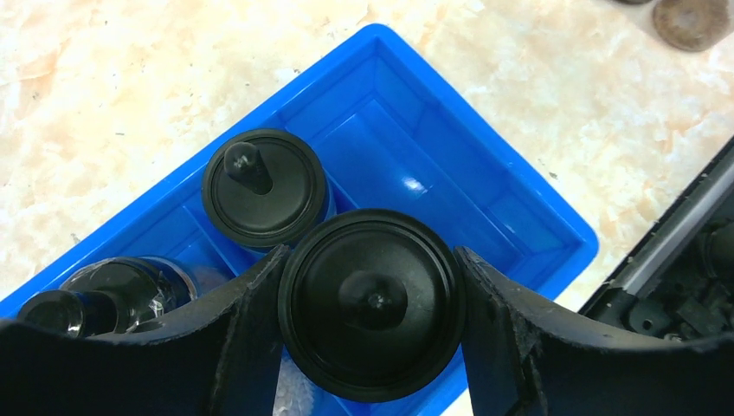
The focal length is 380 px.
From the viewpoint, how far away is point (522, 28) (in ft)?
1.126

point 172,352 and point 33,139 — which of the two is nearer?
point 172,352

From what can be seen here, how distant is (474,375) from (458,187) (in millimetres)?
199

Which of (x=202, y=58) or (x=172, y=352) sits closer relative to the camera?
(x=172, y=352)

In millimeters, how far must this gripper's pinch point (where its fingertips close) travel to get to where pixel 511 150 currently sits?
127

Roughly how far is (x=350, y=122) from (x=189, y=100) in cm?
14.0

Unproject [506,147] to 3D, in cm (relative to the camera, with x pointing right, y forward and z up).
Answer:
(8.2, 22.8, 3.7)

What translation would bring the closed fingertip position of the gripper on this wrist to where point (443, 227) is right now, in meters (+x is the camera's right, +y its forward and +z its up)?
(0.056, 0.149, 0.004)

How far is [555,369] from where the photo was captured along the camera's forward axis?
6.6 cm

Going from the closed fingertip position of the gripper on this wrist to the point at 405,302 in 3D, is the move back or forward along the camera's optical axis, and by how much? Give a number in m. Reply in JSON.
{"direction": "back", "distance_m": 0.035}

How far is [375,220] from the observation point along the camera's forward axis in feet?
0.402

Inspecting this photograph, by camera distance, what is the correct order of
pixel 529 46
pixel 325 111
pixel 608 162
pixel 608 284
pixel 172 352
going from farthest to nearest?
pixel 529 46
pixel 608 162
pixel 608 284
pixel 325 111
pixel 172 352

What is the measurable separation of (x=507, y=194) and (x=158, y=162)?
0.898 ft

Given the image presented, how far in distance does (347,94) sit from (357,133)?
0.144 feet

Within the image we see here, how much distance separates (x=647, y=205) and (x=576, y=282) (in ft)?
0.302

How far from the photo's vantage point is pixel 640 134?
32.3 centimetres

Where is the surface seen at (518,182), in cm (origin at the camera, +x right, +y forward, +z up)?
(8.8, 22.6, 1.6)

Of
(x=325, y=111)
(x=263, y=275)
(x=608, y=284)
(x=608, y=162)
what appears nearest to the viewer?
(x=263, y=275)

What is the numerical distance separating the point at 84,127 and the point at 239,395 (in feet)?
1.085

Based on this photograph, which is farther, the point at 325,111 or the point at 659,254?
the point at 659,254

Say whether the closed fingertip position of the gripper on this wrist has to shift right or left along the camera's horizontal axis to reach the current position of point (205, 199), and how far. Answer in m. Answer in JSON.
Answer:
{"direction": "left", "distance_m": 0.082}

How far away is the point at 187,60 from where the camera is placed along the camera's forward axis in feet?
1.075

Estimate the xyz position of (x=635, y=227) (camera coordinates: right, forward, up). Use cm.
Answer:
(21.6, 30.4, -1.6)

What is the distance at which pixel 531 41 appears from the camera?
0.340m

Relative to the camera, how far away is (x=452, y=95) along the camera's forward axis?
23.5 centimetres

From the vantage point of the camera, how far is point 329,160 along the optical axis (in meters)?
0.308

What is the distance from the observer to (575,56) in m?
0.338
